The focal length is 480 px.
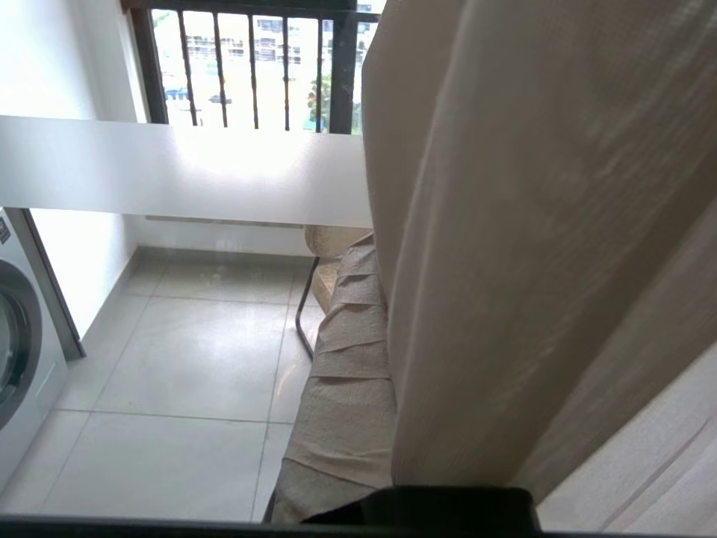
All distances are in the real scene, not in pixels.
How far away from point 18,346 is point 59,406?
0.342m

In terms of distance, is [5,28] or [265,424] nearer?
[5,28]

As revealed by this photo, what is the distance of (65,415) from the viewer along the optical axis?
1.488 meters

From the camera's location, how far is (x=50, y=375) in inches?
56.93

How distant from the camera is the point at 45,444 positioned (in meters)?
1.412

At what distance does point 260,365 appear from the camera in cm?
171.6

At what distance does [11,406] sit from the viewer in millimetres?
1246

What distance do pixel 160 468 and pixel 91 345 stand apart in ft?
1.902

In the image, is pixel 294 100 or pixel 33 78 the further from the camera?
pixel 294 100

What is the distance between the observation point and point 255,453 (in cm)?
146.9

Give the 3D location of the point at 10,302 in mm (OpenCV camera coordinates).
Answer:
(-922, 90, 1224)

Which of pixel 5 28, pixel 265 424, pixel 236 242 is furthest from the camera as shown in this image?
pixel 236 242

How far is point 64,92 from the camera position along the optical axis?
146.1 centimetres

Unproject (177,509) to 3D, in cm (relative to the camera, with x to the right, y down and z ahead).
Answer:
(-50.9, 67.5, 131.1)

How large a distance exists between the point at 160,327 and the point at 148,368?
0.609 feet

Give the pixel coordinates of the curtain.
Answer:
(535, 223)

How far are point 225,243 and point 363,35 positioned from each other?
97.7cm

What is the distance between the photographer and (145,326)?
179.1cm
